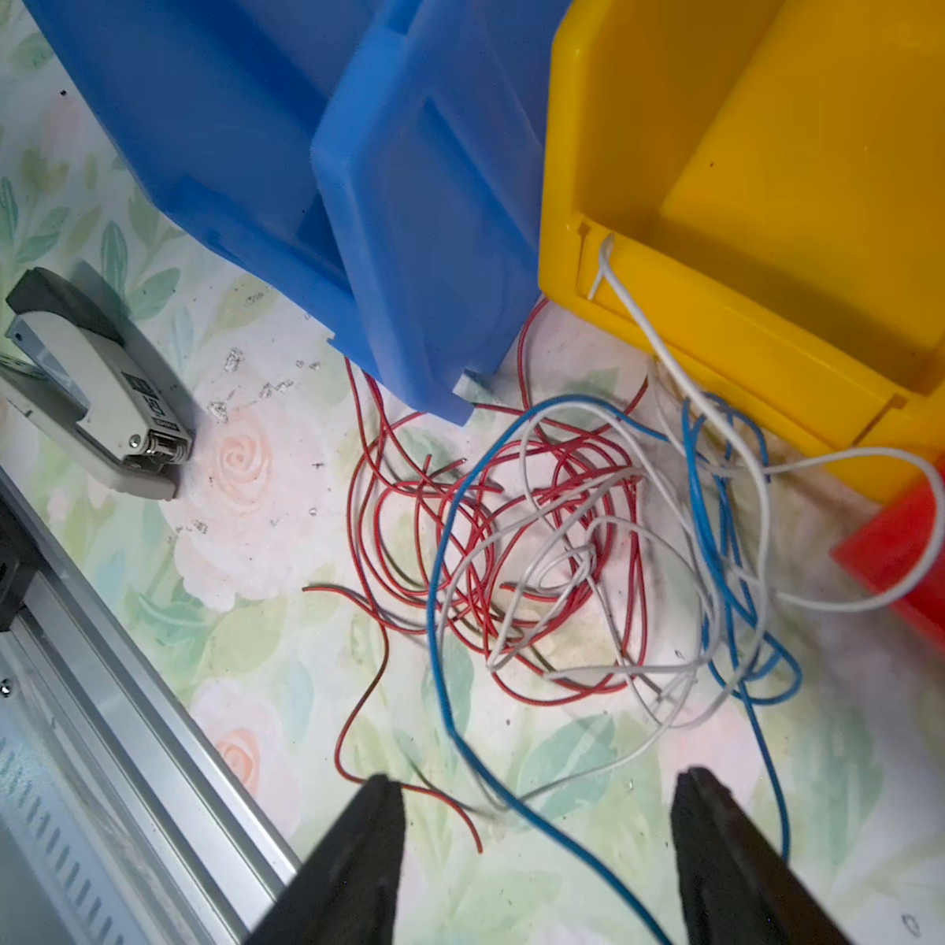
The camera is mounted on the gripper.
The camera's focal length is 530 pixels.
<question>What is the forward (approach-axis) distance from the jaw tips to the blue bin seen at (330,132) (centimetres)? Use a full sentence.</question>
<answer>In the pointing direction, the distance still to close between the jaws and the blue bin seen at (330,132) is 5.6 cm.</answer>
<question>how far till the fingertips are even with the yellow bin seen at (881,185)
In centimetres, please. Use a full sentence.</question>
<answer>The axial distance from the jaws to the yellow bin seen at (881,185) is 12.6 cm.</answer>
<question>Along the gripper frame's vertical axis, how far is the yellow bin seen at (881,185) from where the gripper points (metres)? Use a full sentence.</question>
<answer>For the arm to point straight at the yellow bin seen at (881,185), its up/down shift in the end effector's frame is 0.093 m up.</answer>
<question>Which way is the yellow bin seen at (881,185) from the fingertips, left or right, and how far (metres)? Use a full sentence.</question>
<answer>The TCP must translate sideways to align with the yellow bin seen at (881,185), by 0.110 m to the right.</answer>
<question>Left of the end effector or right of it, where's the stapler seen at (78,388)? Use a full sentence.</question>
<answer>In this image, the stapler seen at (78,388) sits on the gripper's left.</answer>
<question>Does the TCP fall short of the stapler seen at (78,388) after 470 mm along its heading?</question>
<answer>No.</answer>
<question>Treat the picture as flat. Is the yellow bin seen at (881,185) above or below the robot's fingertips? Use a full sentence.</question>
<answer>In the picture, the yellow bin seen at (881,185) is above the robot's fingertips.</answer>
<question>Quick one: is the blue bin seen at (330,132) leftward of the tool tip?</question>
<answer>Yes.</answer>
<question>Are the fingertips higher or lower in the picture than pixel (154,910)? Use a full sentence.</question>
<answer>The fingertips are higher in the picture.</answer>
